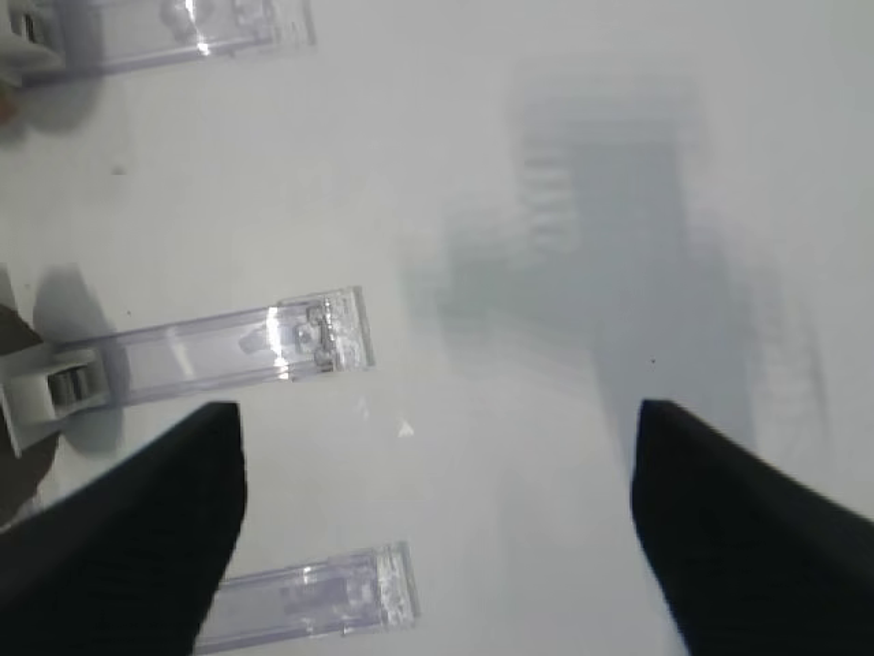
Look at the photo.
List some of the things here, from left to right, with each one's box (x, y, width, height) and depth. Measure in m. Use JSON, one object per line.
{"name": "dark brown round object", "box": [0, 305, 59, 221], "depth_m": 0.267}
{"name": "clear plastic strip", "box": [25, 0, 289, 86], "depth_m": 0.293}
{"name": "clear plastic strip", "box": [59, 287, 314, 119], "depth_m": 0.308}
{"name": "clear plastic strip", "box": [195, 543, 224, 112], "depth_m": 0.321}

